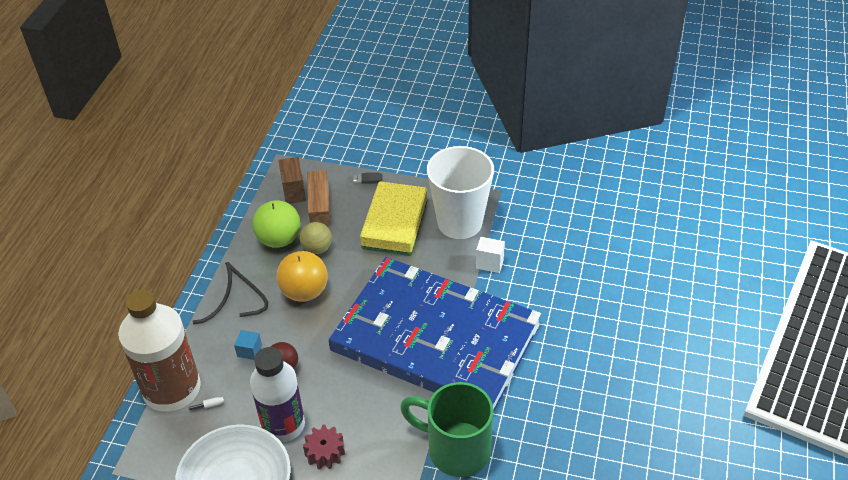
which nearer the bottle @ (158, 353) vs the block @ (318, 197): the bottle
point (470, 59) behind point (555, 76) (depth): 0.24 meters
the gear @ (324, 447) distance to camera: 1.12 meters
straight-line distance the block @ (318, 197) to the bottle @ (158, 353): 0.36 meters
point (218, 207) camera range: 2.52 meters
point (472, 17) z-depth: 1.56 meters
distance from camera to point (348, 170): 1.46 meters
